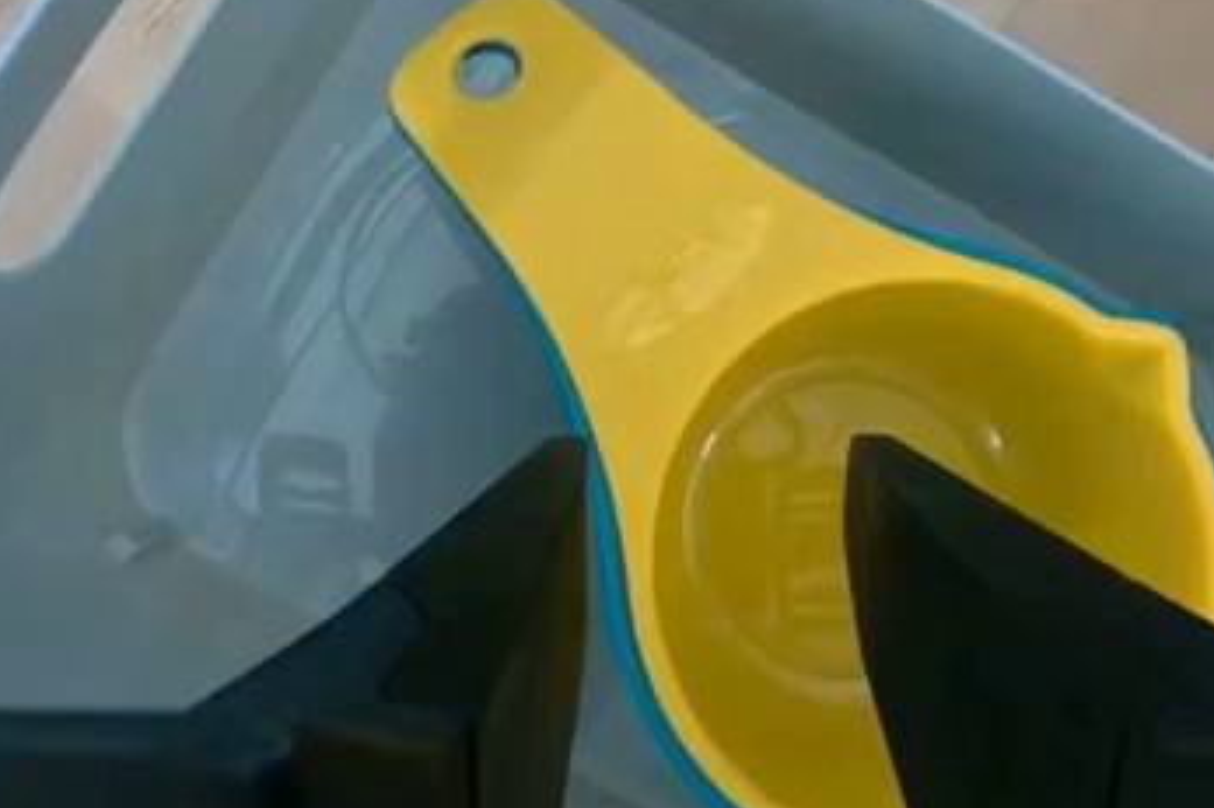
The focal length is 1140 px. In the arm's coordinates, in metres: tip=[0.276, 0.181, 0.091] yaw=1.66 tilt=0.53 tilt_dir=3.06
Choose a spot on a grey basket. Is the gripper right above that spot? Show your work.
Grey basket: at (204, 376)
Spot straight below the gripper: (659, 478)
Error right in the image ≈ -0.073 m
Error up in the image ≈ 0.018 m
Image right, in the arm's axes = (cos(yaw), sin(yaw)) = (cos(1.66), sin(1.66)) = (-0.089, 0.996)
Image up, in the arm's axes = (-sin(yaw), cos(yaw)) = (-0.996, -0.089)
Move = error right * image right + error up * image up = -0.073 * (-0.089, 0.996) + 0.018 * (-0.996, -0.089) = (-0.011, -0.074) m
Goal = tip + move = (0.276, 0.181) + (-0.011, -0.074) = (0.265, 0.107) m
Distance to move = sqrt((-0.011)^2 + (-0.074)^2) = 0.075 m
Lined up (within 0.02 m)? 0.075 >= 0.02, so no
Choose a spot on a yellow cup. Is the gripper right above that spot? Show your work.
Yellow cup: at (764, 327)
Spot straight below the gripper: (659, 478)
Error right in the image ≈ 0.014 m
Error up in the image ≈ 0.020 m
Image right, in the arm's axes = (cos(yaw), sin(yaw)) = (cos(1.66), sin(1.66)) = (-0.089, 0.996)
Image up, in the arm's axes = (-sin(yaw), cos(yaw)) = (-0.996, -0.089)
Move = error right * image right + error up * image up = 0.014 * (-0.089, 0.996) + 0.020 * (-0.996, -0.089) = (-0.021, 0.012) m
Goal = tip + move = (0.276, 0.181) + (-0.021, 0.012) = (0.255, 0.193) m
Distance to move = sqrt((-0.021)^2 + 0.012^2) = 0.024 m
Lined up (within 0.02 m)? 0.024 >= 0.02, so no
